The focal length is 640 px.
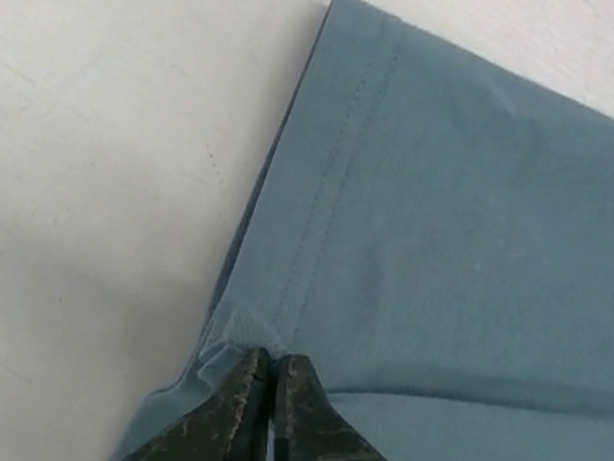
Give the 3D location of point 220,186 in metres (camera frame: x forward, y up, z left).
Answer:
(0.207, 0.014, 0.028)

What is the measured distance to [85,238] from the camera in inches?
7.90

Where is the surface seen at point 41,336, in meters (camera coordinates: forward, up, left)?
(0.196, -0.033, 0.083)

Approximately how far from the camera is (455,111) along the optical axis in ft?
0.698

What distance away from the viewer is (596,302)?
214 millimetres

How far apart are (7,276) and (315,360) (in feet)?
0.328

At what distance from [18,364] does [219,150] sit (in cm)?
9.2

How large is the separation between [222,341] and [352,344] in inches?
1.63

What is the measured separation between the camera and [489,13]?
22.2 cm

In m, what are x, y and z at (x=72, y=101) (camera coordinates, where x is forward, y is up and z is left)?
(0.204, 0.040, 0.074)

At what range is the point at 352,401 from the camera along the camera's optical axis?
0.354 ft

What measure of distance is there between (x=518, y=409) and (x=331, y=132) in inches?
4.36

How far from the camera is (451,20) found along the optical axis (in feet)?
0.722

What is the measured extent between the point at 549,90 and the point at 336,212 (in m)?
0.085

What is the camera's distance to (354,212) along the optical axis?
0.207 metres

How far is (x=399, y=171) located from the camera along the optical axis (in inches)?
8.28

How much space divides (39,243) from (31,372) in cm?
4.0

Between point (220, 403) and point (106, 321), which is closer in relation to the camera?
point (220, 403)

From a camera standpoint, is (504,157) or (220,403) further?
(504,157)

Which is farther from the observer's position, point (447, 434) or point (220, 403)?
point (447, 434)

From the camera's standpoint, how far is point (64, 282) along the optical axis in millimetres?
199
